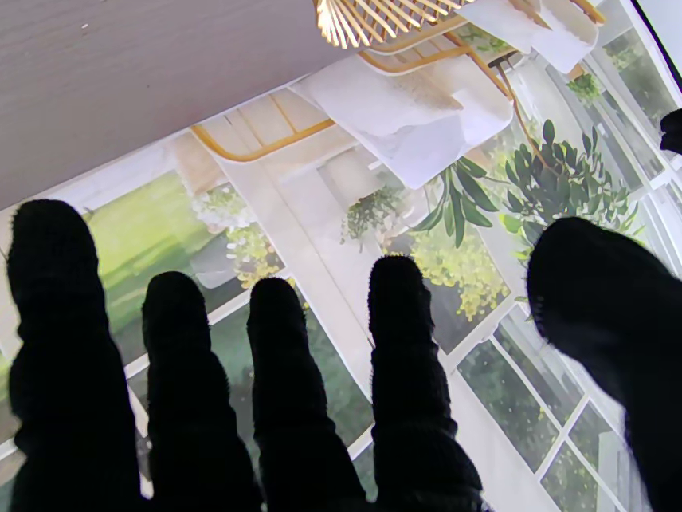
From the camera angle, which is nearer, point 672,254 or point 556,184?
point 556,184

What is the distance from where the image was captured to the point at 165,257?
0.479 m

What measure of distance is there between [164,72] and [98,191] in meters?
0.183

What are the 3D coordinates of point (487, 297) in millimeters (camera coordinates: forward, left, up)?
(660, -207, -59)

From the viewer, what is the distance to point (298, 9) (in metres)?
0.421

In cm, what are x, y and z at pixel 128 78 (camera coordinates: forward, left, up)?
(34.7, 17.9, 15.0)

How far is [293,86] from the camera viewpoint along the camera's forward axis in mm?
595

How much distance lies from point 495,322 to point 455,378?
11.3 centimetres

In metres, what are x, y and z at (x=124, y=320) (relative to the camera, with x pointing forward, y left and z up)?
(0.449, 0.236, -0.071)

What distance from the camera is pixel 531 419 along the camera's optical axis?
24.67 inches

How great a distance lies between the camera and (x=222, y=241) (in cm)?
50.6

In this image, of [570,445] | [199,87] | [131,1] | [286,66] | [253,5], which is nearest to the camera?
[131,1]

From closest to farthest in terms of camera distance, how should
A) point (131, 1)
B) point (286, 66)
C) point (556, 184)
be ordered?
1. point (131, 1)
2. point (286, 66)
3. point (556, 184)

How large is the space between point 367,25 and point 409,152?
28.6 centimetres

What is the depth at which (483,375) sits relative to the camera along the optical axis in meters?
0.615

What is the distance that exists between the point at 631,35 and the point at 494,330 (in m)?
1.061

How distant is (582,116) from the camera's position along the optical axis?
0.999 meters

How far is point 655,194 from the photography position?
3.473 feet

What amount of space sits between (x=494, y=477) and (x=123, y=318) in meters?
0.488

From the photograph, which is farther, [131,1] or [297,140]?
[297,140]

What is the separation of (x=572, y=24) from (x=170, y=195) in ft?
3.613

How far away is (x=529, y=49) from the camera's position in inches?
36.66

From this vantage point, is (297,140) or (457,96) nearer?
(297,140)
